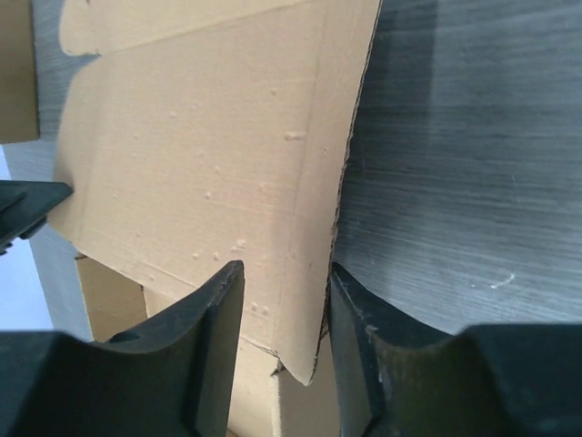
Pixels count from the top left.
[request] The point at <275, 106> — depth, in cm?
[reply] Approximately 19.6 centimeters
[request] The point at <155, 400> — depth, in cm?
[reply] Approximately 5.7 centimeters
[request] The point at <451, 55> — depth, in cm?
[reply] Approximately 14.8 centimeters
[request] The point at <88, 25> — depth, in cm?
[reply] Approximately 32.8 centimeters
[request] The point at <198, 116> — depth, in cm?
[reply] Approximately 23.5 centimeters
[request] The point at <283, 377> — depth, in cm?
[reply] Approximately 18.9 centimeters
